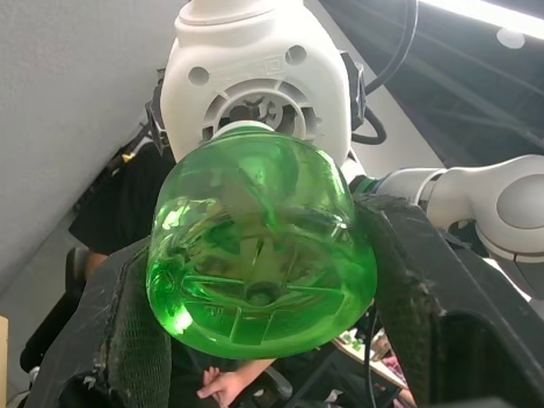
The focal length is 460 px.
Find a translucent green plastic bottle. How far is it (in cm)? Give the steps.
Pixel: (262, 262)
Edges: (151, 243), (367, 243)
Span in pixels = 367 - 151 = 216 px
Real span ≈ 4.1 cm
Distance = focal length × real span / span in pixels = 460 × 4.1 / 216 = 8.7 cm
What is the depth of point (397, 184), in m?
0.355
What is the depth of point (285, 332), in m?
0.092
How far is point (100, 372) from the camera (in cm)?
6.2
